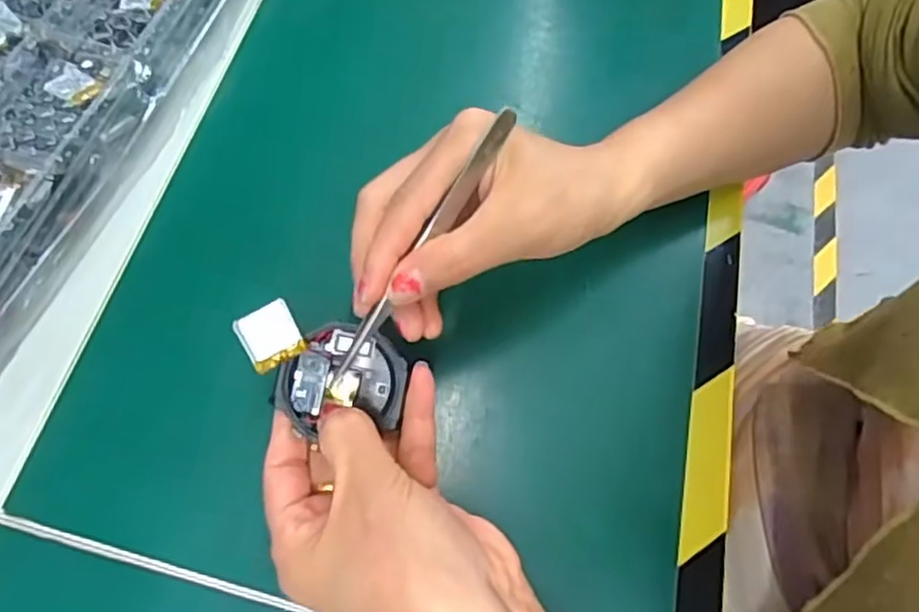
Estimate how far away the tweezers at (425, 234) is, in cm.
25.7
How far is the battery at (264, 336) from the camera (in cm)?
25.9
